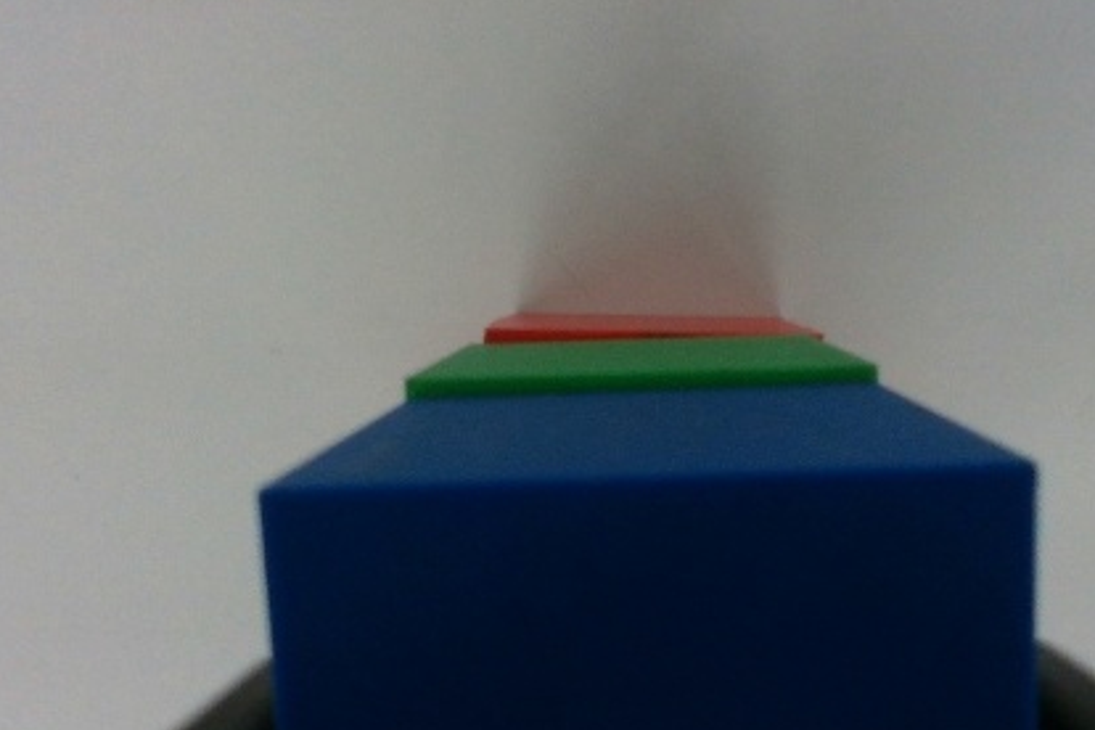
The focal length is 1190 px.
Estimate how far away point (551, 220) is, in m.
0.21
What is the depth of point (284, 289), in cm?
20.8
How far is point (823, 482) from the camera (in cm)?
8.9
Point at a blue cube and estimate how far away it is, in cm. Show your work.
Pixel: (649, 696)
Endpoints: (276, 659), (1032, 659)
Size in the image = 1032 - 276 = 756 px
Physical size ≈ 5.8 cm
Distance from the camera = focal length · physical size / size in the image = 1190 · 5.8 / 756 = 9.1 cm
